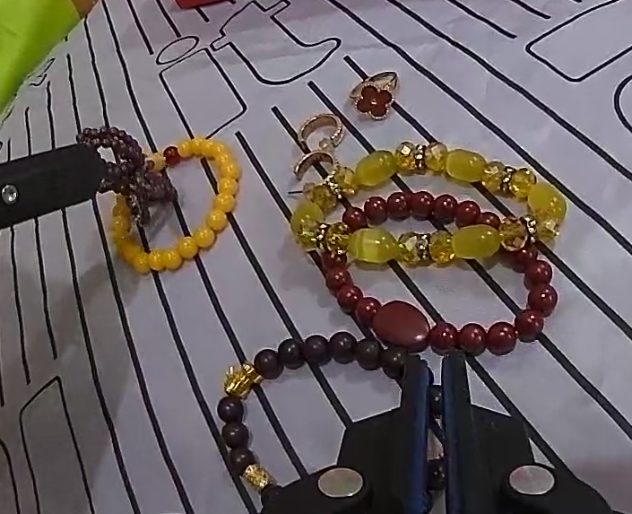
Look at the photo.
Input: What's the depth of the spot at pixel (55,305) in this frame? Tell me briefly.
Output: Close to 8.7 in.
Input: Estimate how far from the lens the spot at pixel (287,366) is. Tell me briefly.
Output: 6.4 in from the camera.
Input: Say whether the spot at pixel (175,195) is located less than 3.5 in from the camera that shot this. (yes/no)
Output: No.
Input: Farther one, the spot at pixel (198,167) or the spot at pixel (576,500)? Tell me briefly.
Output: Probably the spot at pixel (198,167).
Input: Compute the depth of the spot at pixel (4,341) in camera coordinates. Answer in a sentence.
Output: The spot at pixel (4,341) sits about 8.8 in away.
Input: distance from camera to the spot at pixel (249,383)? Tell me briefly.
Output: Close to 6.5 in.
